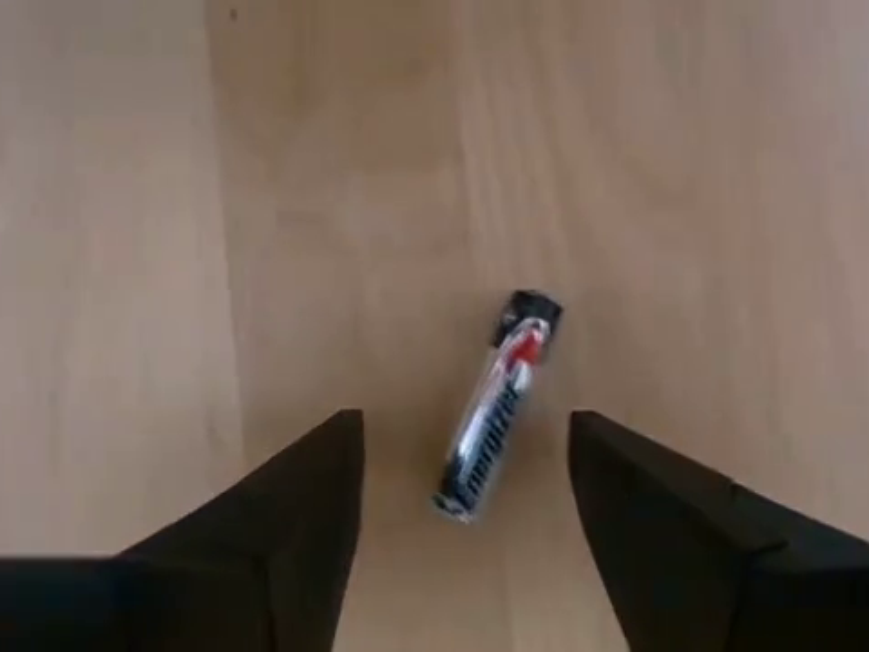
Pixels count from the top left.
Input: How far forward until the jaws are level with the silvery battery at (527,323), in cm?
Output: 1.0 cm
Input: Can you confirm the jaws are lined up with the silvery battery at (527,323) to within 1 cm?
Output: no
